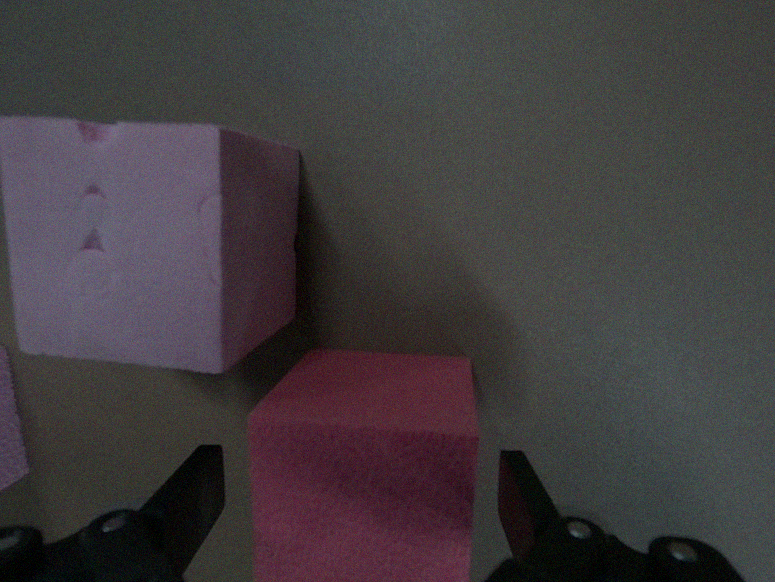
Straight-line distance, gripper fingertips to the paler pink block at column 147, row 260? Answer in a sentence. The straight-line distance between the gripper tips and the paler pink block at column 147, row 260 is 0.100 meters.
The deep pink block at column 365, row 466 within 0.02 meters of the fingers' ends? No
